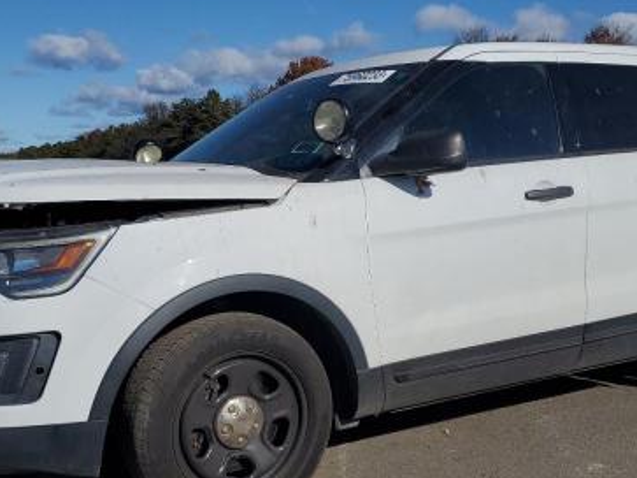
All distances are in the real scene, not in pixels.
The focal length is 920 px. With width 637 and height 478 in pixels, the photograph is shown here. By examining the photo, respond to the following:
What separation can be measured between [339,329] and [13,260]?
1.27 meters

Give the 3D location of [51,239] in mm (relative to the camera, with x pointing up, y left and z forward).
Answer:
(-4, 912, 3161)

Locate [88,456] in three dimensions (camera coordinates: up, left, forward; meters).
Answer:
(-0.77, 0.82, 3.26)

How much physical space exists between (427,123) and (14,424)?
2099 millimetres

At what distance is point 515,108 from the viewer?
4297mm

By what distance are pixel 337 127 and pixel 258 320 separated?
34.4 inches

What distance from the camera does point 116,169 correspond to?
3549 mm

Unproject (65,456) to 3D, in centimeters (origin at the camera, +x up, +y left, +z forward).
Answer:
(-77, 89, 323)

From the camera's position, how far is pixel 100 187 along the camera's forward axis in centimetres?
324

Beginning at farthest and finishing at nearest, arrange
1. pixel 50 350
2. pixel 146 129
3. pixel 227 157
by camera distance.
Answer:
pixel 146 129
pixel 227 157
pixel 50 350

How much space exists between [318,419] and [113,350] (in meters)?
0.91

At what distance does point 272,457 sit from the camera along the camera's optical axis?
11.9 ft

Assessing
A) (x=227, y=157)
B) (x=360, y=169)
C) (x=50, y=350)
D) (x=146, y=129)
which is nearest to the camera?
(x=50, y=350)

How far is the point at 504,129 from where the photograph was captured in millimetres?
4219

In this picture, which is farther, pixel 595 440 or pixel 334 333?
pixel 595 440

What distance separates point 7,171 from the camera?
3.48 meters

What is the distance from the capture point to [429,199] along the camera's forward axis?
3861 millimetres

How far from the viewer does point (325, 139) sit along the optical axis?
12.5 ft

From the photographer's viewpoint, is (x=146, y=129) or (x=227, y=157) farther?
(x=146, y=129)

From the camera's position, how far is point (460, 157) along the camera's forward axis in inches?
147

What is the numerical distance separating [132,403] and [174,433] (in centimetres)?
20

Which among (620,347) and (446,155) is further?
(620,347)

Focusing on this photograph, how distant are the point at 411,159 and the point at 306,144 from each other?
597 mm
